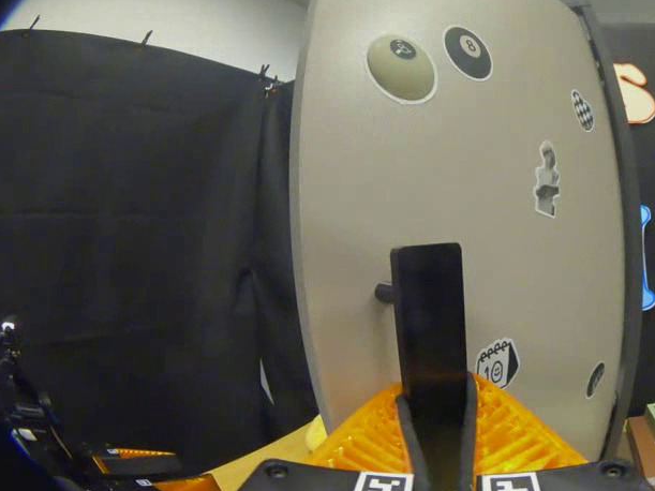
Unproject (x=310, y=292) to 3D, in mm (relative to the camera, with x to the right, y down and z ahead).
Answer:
(-7, 19, 128)

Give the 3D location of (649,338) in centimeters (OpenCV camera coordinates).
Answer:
(75.4, 28.3, 53.3)

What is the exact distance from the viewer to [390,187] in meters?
0.145

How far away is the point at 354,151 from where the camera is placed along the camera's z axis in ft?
0.452

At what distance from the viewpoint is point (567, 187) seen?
0.212 metres

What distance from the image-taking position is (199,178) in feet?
3.810

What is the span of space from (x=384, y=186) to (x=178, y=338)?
106.1 cm

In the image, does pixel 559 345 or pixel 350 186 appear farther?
pixel 559 345

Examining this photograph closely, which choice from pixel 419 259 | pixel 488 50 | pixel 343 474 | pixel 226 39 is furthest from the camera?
pixel 226 39

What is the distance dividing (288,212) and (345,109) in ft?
3.495

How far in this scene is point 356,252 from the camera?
137mm

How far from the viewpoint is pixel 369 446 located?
91 millimetres

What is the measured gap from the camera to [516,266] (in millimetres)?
183

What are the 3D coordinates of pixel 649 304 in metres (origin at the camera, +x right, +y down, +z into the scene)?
(0.747, 0.181, 0.540)

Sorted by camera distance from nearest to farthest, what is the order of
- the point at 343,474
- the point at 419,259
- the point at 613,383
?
the point at 343,474 → the point at 419,259 → the point at 613,383

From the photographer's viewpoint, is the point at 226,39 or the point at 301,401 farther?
the point at 226,39

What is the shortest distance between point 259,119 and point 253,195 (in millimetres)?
392

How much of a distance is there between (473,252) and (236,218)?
115.6 centimetres

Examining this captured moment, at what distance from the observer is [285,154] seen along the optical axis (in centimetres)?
125.6

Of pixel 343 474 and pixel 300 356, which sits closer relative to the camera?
pixel 343 474

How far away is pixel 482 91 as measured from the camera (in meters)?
0.174

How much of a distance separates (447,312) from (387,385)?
0.050 m

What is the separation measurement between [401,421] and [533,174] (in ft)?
0.626
